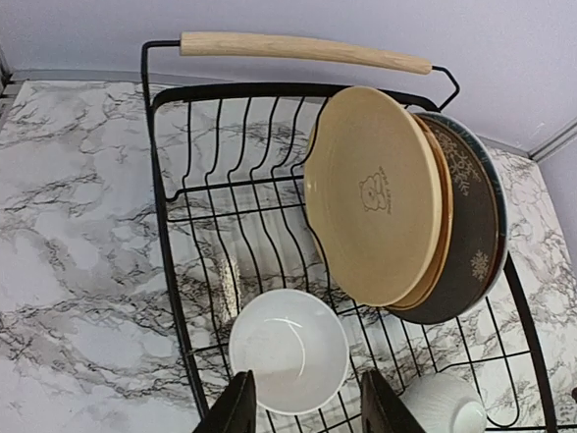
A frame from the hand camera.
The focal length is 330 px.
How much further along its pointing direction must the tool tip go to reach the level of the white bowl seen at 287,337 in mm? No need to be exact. ~170 mm
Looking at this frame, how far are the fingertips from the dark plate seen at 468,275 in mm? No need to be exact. ~218 mm
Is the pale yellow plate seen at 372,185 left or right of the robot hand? right
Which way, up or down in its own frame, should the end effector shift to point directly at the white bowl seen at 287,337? down
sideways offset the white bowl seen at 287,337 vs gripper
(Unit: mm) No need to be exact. 20 mm to the left
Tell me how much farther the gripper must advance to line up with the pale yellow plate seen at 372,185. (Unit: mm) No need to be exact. ~227 mm
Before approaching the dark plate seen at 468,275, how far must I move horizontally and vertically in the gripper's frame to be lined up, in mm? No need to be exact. 140 mm to the right / 68 mm down
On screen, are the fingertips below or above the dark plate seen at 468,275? below
